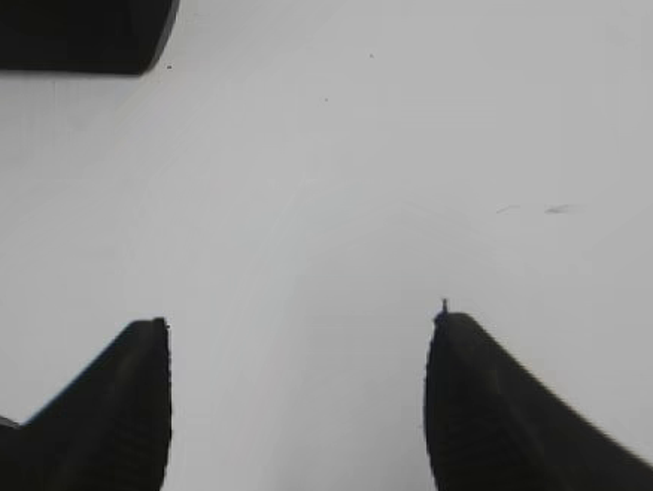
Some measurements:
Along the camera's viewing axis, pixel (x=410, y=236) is 0.374 meters out.
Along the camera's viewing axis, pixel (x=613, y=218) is 0.381 meters out.
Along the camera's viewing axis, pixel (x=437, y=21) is 0.451 meters out.
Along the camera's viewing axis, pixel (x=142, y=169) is 0.392 meters out.
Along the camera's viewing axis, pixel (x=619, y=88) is 0.425 meters out.
